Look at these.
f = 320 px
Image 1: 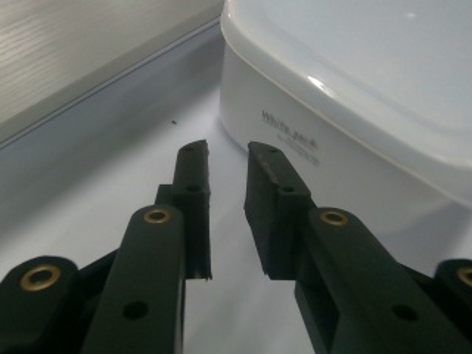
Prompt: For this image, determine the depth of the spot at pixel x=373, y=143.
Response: 10.9 centimetres.

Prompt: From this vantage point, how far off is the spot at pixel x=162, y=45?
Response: 18.2 centimetres.

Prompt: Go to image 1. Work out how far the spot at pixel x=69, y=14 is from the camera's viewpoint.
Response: 17.6 centimetres.

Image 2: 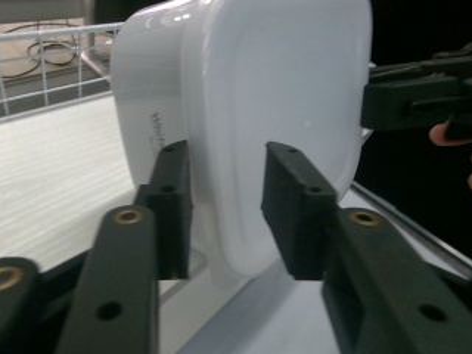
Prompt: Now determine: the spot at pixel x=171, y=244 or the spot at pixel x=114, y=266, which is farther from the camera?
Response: The spot at pixel x=171, y=244.

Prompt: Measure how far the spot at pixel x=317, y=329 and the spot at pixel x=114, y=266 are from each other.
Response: 38.2 centimetres.

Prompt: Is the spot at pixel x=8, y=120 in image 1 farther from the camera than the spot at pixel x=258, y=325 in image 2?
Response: Nope.

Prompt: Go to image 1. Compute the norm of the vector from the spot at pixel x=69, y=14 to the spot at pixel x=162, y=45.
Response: 5.7 centimetres.

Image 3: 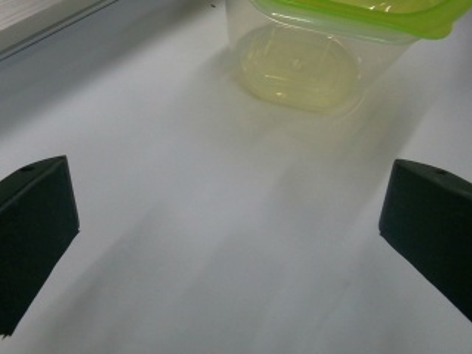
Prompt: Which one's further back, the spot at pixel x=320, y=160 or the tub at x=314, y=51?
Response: The tub at x=314, y=51.

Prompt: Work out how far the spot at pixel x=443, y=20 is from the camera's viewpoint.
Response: 10.9 centimetres.

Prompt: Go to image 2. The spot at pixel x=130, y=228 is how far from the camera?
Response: 6.9 centimetres.

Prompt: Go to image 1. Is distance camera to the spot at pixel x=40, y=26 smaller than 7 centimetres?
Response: Nope.

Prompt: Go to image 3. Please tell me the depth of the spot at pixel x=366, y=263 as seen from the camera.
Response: 12.9 centimetres.

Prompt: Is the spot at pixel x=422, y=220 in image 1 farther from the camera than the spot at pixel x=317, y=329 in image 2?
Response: Nope.

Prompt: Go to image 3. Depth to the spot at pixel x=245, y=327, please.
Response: 11.0 centimetres.

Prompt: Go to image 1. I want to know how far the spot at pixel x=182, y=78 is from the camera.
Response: 18.3 centimetres.

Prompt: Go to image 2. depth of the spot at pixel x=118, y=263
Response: 5.9 centimetres.

